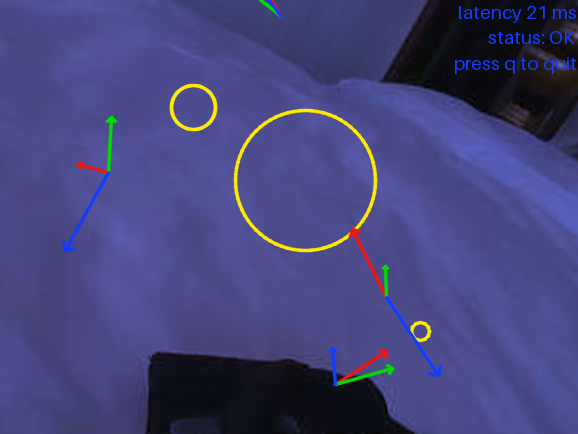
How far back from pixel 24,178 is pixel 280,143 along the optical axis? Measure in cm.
32.0
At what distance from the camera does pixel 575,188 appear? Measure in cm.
107.1
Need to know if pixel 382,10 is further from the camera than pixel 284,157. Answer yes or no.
Yes
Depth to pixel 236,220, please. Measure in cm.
43.5
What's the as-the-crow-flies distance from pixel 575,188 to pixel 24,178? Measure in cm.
88.8
